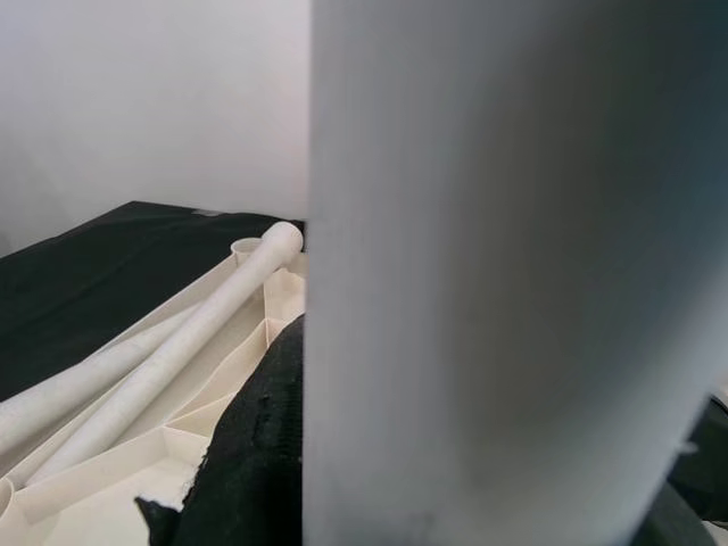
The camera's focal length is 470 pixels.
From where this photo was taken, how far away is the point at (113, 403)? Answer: 13.9 in
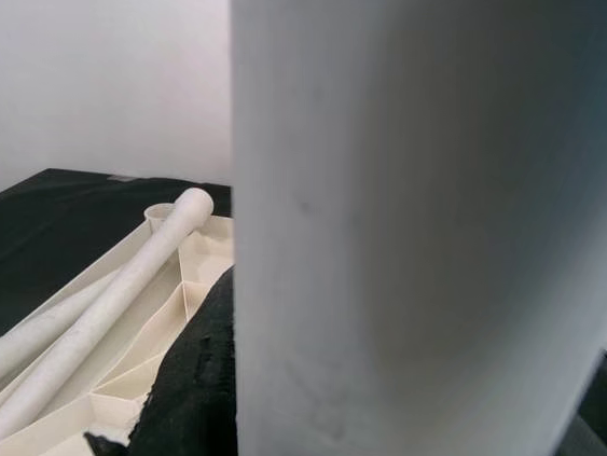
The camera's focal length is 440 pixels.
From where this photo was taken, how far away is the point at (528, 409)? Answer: 2.4 in
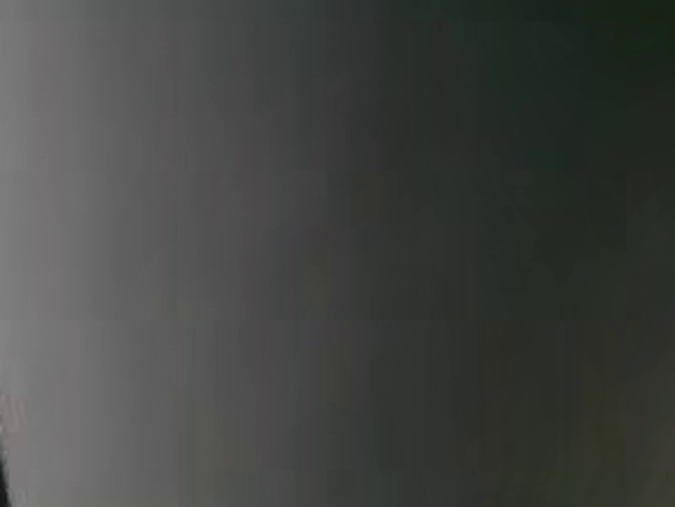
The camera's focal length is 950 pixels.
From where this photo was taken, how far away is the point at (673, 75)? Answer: 1.7 in
